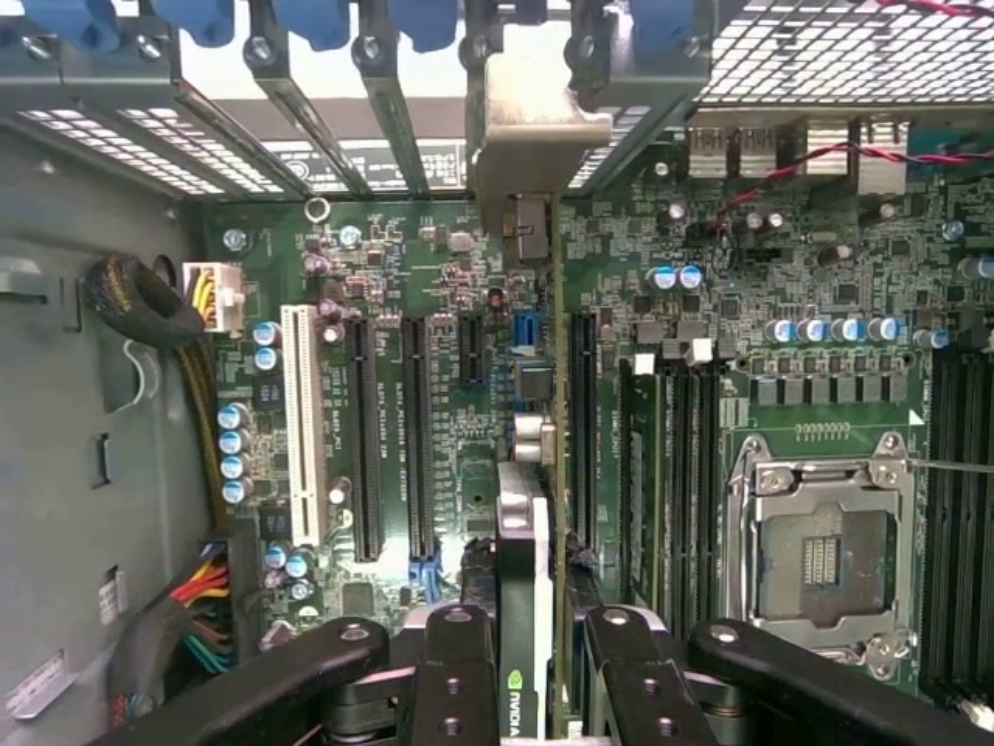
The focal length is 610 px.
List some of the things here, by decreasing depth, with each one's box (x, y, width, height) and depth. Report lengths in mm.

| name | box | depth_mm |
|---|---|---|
| metal cpu socket | [724, 434, 191, 216] | 240 |
| green motherboard | [205, 173, 789, 519] | 235 |
| multicolored wire bundle | [169, 558, 64, 117] | 197 |
| multicolored wire bundle | [188, 269, 28, 57] | 196 |
| black cable bundle | [106, 542, 118, 187] | 168 |
| multicolored wire bundle | [109, 695, 48, 34] | 164 |
| black cable bundle | [84, 255, 143, 270] | 161 |

